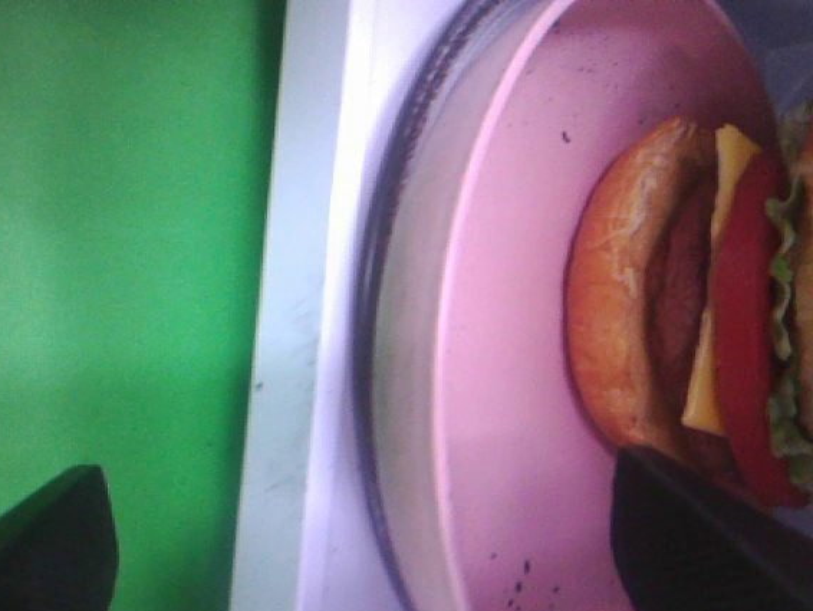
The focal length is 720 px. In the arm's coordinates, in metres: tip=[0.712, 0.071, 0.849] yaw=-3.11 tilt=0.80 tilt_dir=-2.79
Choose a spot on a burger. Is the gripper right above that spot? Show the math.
Burger: pixel (684, 329)
Going straight down, the gripper lands at: (122, 415)
Error right in the image ≈ 0.106 m
Error up in the image ≈ 0.021 m
Image right, in the arm's axes = (cos(yaw), sin(yaw)) = (cos(-3.11), sin(-3.11)) = (-1.000, -0.032)
Image up, in the arm's axes = (-sin(yaw), cos(yaw)) = (0.032, -1.000)
Move = error right × image right + error up × image up = 0.106 × (-1.000, -0.032) + 0.021 × (0.032, -1.000) = (-0.105, -0.024) m
Goal = tip + move = (0.712, 0.071) + (-0.105, -0.024) = (0.607, 0.047) m
Length of the move = √((-0.105)² + (-0.024)²) = 0.108 m
Lined up (within 0.02 m)? 0.108 ≥ 0.02, so no
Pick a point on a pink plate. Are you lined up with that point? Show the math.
Pink plate: pixel (513, 360)
Going straight down, the gripper lands at: (122, 415)
Error right in the image ≈ 0.082 m
Error up in the image ≈ 0.011 m
Image right, in the arm's axes = (cos(yaw), sin(yaw)) = (cos(-3.11), sin(-3.11)) = (-1.000, -0.032)
Image up, in the arm's axes = (-sin(yaw), cos(yaw)) = (0.032, -1.000)
Move = error right × image right + error up × image up = 0.082 × (-1.000, -0.032) + 0.011 × (0.032, -1.000) = (-0.082, -0.014) m
Goal = tip + move = (0.712, 0.071) + (-0.082, -0.014) = (0.630, 0.057) m
Length of the move = √((-0.082)² + (-0.014)²) = 0.083 m
Lined up (within 0.02 m)? 0.083 ≥ 0.02, so no
